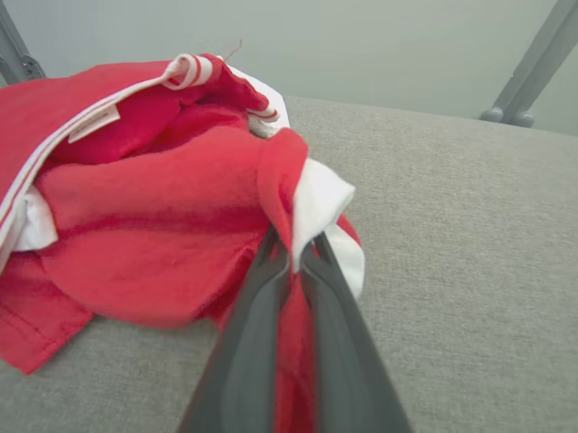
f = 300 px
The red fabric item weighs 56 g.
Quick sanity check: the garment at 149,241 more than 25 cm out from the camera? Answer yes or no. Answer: No
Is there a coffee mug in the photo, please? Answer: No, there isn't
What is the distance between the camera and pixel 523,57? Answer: That's 49.1 cm.
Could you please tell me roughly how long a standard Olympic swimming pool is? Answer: A standard Olympic swimming pool is 50 metres long.
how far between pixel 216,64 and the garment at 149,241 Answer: roughly 10.0 cm
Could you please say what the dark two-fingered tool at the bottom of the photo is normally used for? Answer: Gripping and holding things
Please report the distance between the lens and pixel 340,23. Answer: It's about 48.4 cm away.
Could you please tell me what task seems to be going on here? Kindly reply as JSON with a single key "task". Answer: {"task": "picking up or handling a piece of fabric with a gripper"}
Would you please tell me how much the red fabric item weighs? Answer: 56 g
